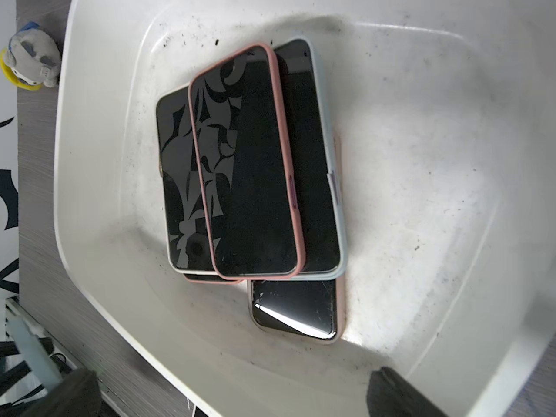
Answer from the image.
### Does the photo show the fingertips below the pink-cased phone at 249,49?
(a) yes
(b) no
(a) yes

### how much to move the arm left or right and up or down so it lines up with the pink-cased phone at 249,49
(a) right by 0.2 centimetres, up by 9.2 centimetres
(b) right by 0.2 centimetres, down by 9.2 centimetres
(a) right by 0.2 centimetres, up by 9.2 centimetres

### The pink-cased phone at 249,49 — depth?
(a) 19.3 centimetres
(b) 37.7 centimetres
(a) 19.3 centimetres

